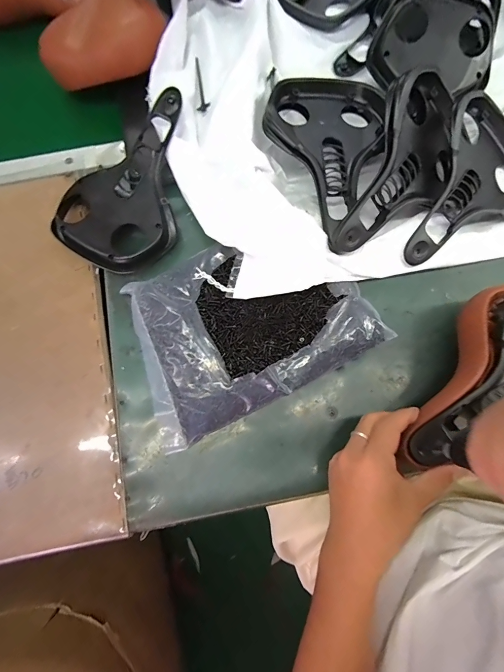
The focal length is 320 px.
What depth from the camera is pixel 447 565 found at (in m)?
0.338

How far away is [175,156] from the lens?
0.436 metres

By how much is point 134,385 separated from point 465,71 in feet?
2.051

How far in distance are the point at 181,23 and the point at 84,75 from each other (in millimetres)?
168

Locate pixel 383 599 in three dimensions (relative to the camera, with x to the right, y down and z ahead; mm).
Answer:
(148, 296, 361)

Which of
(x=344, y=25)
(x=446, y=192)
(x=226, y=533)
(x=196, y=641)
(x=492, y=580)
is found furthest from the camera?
(x=226, y=533)

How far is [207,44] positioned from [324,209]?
35.5cm

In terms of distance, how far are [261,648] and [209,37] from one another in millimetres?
1375

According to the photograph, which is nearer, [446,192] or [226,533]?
[446,192]

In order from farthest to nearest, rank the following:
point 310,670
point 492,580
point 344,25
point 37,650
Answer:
1. point 344,25
2. point 37,650
3. point 492,580
4. point 310,670

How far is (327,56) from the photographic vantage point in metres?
0.485

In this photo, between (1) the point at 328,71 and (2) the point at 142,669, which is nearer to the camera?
(1) the point at 328,71

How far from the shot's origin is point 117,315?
427 millimetres

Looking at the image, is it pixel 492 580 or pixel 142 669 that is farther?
pixel 142 669

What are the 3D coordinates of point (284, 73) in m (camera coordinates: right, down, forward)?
(0.047, -0.385, 0.471)

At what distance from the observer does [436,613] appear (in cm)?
31.5

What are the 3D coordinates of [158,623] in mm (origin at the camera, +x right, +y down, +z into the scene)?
(-201, 618, 690)

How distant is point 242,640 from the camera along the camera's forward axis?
875 millimetres

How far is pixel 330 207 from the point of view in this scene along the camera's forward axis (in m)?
0.467

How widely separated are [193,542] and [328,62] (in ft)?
4.024

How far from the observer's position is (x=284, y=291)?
0.361 m

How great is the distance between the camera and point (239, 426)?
1.291 feet

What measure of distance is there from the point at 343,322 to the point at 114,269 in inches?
12.08
